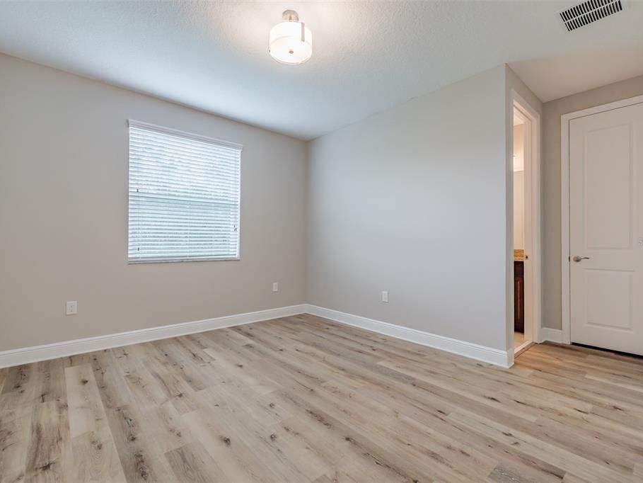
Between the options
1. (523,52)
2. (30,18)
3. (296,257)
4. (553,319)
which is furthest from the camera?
(296,257)

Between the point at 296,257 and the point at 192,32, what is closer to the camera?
the point at 192,32

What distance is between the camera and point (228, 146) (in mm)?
4123

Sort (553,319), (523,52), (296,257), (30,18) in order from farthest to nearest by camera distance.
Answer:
1. (296,257)
2. (553,319)
3. (523,52)
4. (30,18)

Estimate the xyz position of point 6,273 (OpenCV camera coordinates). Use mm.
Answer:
(-2685, 273, 2690)

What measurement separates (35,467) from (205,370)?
124 centimetres

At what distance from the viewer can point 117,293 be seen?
128 inches

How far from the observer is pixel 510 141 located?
2.90 metres

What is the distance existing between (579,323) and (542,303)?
1.18 ft

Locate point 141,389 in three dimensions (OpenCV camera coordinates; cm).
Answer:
(-130, 107, 231)

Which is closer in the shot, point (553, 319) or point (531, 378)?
point (531, 378)

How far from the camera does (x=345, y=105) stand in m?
3.71

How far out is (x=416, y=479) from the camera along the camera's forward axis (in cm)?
146

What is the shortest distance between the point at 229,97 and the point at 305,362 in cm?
283

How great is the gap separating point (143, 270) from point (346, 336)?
235cm

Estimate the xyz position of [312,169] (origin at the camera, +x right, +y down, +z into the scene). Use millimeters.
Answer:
(-148, -1091, 4892)

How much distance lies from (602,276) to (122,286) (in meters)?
4.86

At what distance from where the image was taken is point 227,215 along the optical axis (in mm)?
4135

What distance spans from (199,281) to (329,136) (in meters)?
2.65

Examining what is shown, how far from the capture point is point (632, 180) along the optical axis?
10.1 feet

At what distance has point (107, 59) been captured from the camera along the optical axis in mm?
2738

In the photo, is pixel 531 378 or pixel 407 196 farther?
pixel 407 196

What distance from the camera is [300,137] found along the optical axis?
485 centimetres
